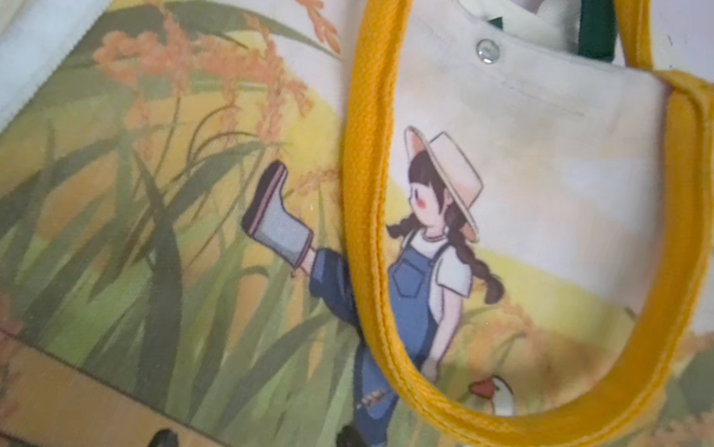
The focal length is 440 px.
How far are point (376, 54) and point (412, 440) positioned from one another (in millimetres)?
126

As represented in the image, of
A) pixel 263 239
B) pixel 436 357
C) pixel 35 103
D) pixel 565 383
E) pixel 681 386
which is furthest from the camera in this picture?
pixel 681 386

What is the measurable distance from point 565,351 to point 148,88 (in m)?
0.18

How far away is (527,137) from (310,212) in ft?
0.34

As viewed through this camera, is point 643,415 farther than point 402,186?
Yes

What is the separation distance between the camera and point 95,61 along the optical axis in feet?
0.36

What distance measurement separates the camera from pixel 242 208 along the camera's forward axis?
0.442 feet

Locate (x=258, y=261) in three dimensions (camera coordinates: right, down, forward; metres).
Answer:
(-0.032, 0.011, 0.137)

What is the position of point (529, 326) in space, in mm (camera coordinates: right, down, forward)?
(64, 37, 194)

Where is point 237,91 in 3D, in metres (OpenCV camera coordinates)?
(-0.039, -0.040, 0.135)

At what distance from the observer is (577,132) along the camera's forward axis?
21.1 cm

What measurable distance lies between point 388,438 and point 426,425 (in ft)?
0.05

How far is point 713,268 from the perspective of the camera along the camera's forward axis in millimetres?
242

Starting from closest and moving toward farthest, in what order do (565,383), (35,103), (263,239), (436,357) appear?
(35,103), (263,239), (436,357), (565,383)

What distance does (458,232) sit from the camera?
0.18 metres

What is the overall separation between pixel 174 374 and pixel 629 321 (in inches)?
7.24

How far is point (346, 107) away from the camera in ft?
0.52

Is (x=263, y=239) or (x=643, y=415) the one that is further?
(x=643, y=415)

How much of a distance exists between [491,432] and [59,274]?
145mm

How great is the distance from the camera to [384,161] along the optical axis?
154mm

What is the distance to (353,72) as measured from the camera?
0.16 meters

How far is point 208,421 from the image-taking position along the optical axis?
12.5cm
